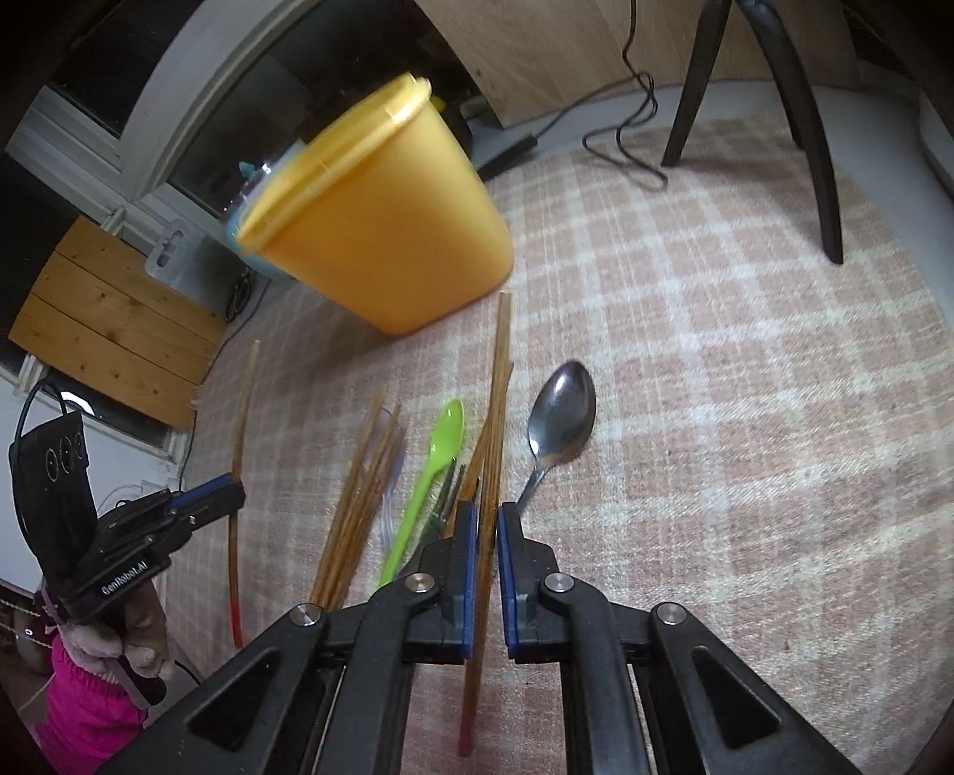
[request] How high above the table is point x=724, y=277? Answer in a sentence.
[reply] Its height is 0.00 m.
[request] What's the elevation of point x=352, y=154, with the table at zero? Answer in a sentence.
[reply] Its height is 0.14 m.
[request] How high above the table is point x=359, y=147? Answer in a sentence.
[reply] It's 0.14 m up.
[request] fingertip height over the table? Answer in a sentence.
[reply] I'd estimate 0.05 m.
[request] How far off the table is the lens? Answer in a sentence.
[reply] The camera is at 0.17 m.
